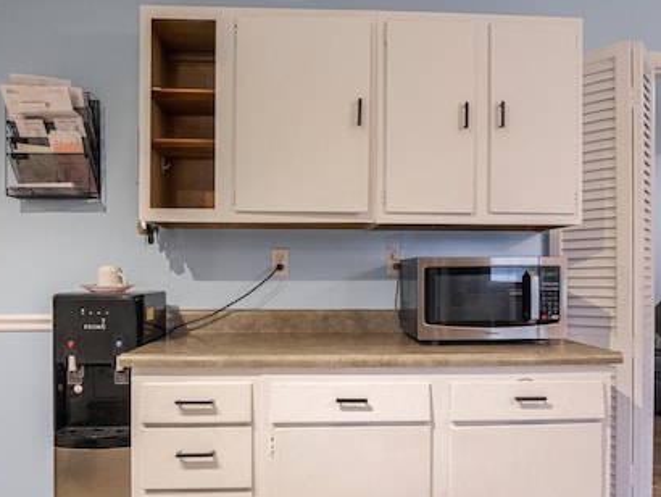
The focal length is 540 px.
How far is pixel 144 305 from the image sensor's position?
6.16 ft

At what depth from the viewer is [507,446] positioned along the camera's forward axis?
161cm

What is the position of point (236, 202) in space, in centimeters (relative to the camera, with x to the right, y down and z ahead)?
(-33, -16, 192)

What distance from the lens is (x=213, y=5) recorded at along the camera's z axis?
2.31m

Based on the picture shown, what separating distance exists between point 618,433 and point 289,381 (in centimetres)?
135

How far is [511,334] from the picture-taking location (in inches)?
71.5

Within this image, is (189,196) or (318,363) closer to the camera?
(318,363)

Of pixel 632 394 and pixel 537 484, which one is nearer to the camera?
pixel 537 484

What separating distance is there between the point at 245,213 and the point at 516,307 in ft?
3.27

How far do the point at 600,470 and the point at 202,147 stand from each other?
1.73m

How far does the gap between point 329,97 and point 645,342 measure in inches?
60.3

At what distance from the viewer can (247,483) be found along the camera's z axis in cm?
158

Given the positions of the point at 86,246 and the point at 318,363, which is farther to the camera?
the point at 86,246

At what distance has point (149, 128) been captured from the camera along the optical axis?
1928 mm

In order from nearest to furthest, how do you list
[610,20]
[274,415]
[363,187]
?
[274,415] < [363,187] < [610,20]

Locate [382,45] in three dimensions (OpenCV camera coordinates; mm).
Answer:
(186, -709, 1942)

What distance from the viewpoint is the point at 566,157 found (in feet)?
6.38

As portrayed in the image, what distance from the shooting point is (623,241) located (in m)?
2.04

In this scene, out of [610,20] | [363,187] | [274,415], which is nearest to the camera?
[274,415]

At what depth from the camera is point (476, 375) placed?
1.63 meters

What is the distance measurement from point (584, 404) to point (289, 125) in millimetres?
1333

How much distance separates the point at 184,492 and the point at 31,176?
1390 millimetres

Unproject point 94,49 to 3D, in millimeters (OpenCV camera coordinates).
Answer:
(-970, -814, 2290)
